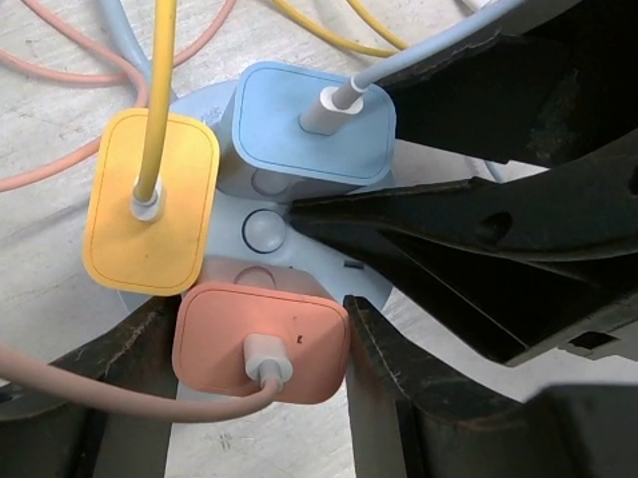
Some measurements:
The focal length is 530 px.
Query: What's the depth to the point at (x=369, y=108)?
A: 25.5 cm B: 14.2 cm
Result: B
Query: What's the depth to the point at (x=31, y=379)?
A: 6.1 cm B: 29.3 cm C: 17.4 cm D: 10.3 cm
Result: A
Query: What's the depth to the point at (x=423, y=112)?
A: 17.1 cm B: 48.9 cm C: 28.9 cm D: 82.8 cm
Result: A
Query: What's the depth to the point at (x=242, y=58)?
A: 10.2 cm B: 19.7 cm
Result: B
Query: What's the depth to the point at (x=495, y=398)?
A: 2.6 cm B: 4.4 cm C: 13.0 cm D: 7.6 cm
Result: D
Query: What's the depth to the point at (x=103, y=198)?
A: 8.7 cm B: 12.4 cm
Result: B
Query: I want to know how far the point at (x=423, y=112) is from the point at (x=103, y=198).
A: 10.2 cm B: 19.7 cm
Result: A
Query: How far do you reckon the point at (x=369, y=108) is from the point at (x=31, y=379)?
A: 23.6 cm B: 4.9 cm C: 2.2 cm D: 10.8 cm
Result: D
